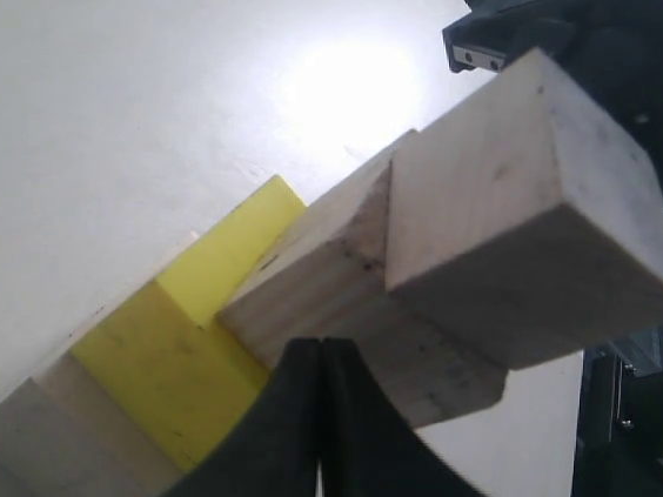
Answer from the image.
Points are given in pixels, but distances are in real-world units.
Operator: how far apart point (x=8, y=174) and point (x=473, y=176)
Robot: About 24.1 centimetres.
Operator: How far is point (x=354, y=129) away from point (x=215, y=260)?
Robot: About 34.7 centimetres.
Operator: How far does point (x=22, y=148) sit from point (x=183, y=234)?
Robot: About 8.9 centimetres.
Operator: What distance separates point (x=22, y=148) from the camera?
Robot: About 27.8 centimetres.
